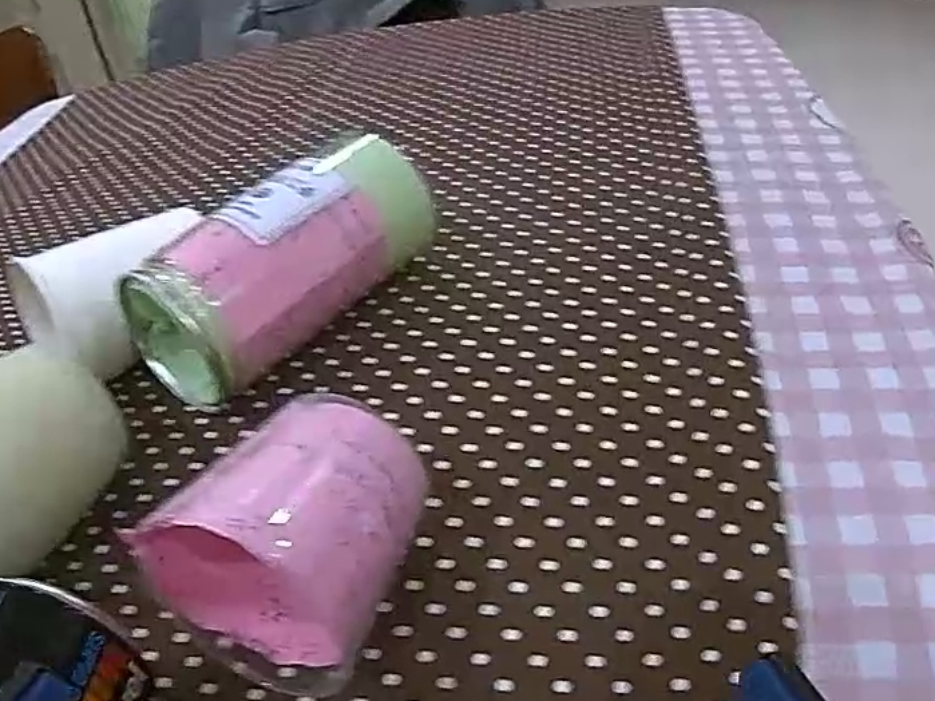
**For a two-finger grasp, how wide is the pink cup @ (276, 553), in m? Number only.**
0.083

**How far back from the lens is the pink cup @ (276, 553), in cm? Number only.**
19.5

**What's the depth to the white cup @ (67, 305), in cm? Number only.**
32.0

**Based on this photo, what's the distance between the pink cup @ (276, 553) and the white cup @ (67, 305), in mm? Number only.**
185

